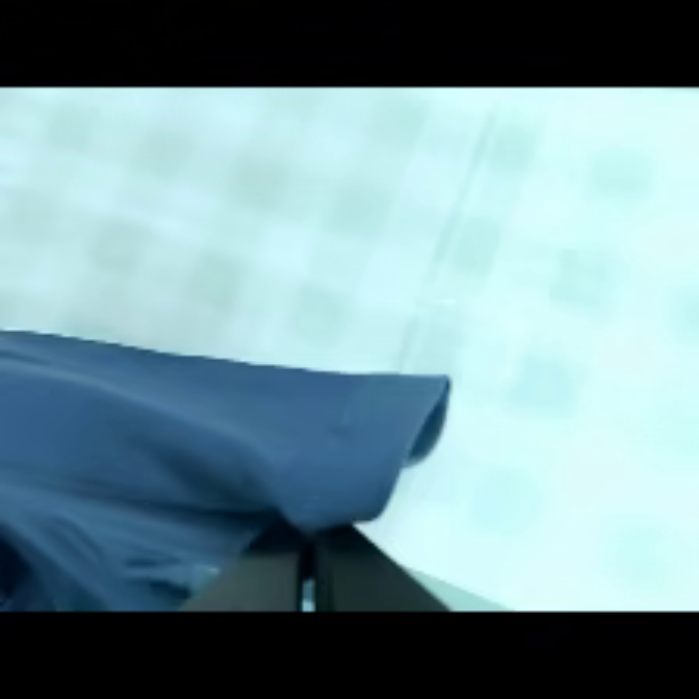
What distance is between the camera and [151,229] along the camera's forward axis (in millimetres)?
528

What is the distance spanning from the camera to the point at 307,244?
1.684 feet

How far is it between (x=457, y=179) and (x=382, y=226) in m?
0.06

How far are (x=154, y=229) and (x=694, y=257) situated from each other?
1.213 ft

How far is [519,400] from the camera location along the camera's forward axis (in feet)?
1.56

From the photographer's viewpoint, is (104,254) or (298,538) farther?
(104,254)

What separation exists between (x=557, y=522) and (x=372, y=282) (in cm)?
20.2

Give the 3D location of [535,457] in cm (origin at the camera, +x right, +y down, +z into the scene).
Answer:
(15.1, 4.5, 46.6)

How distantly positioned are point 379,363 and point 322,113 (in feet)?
0.63

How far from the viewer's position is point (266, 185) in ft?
1.71

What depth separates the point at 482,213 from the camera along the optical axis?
1.644 feet

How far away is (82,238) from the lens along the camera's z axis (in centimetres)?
53.2

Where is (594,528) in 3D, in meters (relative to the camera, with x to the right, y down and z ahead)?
(0.183, 0.089, 0.452)

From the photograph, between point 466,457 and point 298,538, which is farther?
point 466,457

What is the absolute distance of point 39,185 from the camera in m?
0.54

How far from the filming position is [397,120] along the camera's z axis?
1.692 ft

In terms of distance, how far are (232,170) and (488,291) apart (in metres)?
0.21

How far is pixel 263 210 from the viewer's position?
52.1cm

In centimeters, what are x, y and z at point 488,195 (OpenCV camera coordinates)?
(13.0, -13.6, 50.2)

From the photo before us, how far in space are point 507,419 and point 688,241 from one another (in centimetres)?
16.4
